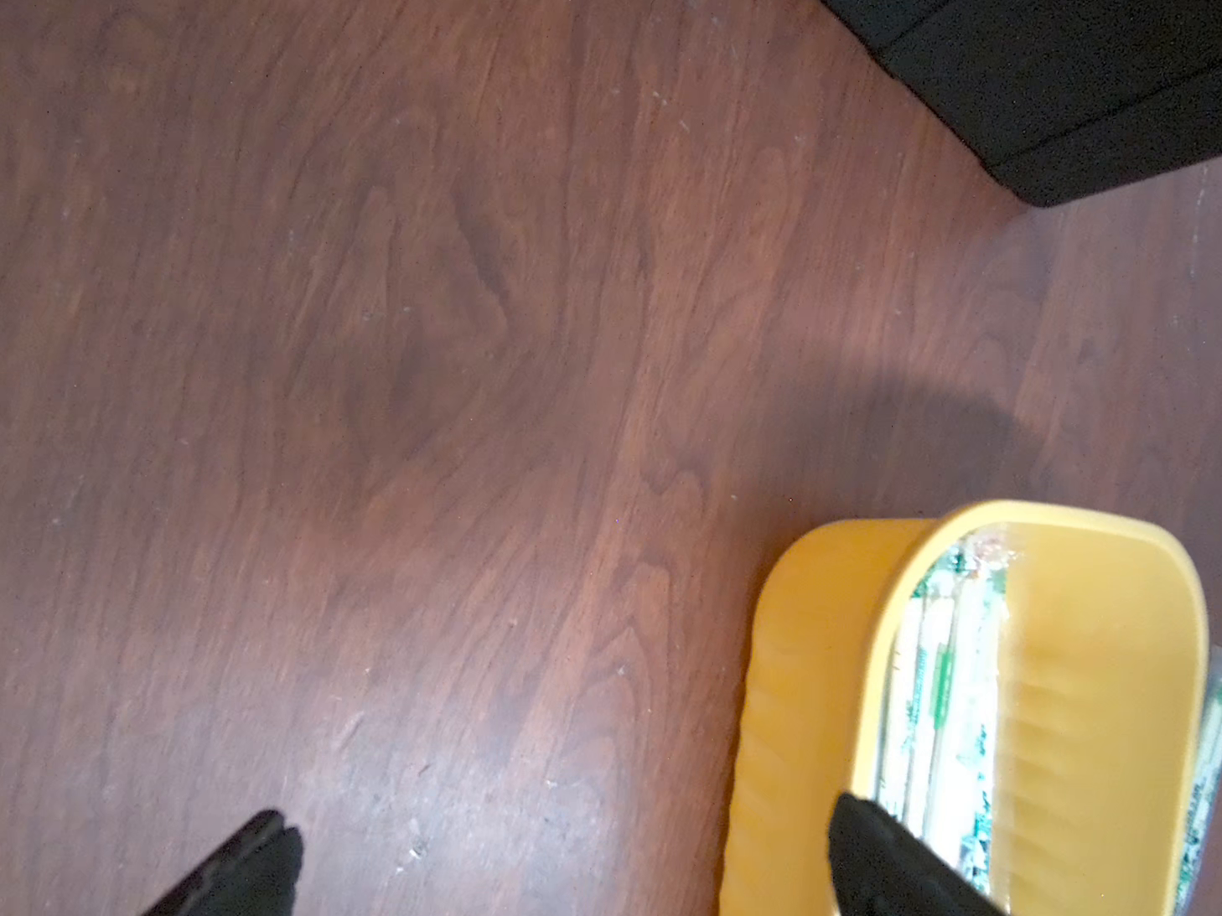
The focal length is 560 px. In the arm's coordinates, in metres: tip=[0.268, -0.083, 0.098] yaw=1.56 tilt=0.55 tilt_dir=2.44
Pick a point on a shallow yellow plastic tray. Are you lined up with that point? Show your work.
Shallow yellow plastic tray: at (1105, 653)
Going straight down, the gripper lands at: (473, 653)
Offset right in the image ~ 0.244 m
Offset up in the image ~ -0.016 m
Image right, in the arm's axes = (cos(yaw), sin(yaw)) = (cos(1.56), sin(1.56)) = (0.011, 1.000)
Image up, in the arm's axes = (-sin(yaw), cos(yaw)) = (-1.000, 0.011)
Move = offset right * image right + offset up * image up = 0.244 * (0.011, 1.000) + (-0.016) * (-1.000, 0.011) = (0.019, 0.244) m
New position = tip + move = (0.268, -0.083) + (0.019, 0.244) = (0.287, 0.161) m
Length of the move = sqrt(0.019**2 + 0.244**2) = 0.245 m
Lined up (within 0.02 m)? 0.245 >= 0.02, so no
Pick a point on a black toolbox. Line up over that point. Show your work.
Black toolbox: at (1095, 87)
Going straight down, the gripper lands at: (473, 653)
Offset right in the image ~ 0.199 m
Offset up in the image ~ 0.171 m
Image right, in the arm's axes = (cos(yaw), sin(yaw)) = (cos(1.56), sin(1.56)) = (0.011, 1.000)
Image up, in the arm's axes = (-sin(yaw), cos(yaw)) = (-1.000, 0.011)
Move = offset right * image right + offset up * image up = 0.199 * (0.011, 1.000) + 0.171 * (-1.000, 0.011) = (-0.169, 0.201) m
New position = tip + move = (0.268, -0.083) + (-0.169, 0.201) = (0.099, 0.118) m
Length of the move = sqrt((-0.169)**2 + 0.201**2) = 0.263 m
Lined up to begin with (within 0.02 m)? 0.263 >= 0.02, so no
